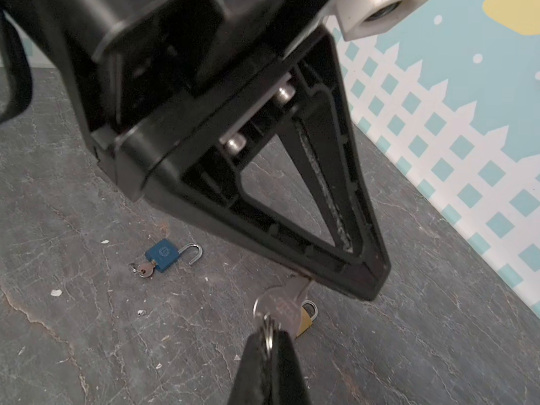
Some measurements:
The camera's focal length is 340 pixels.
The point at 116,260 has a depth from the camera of 34 cm.
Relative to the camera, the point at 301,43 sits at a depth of 9 cm.
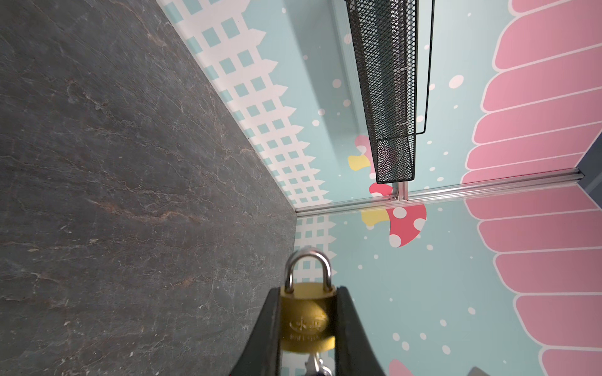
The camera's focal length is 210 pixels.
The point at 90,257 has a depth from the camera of 24 cm.
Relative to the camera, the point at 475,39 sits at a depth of 44 cm.
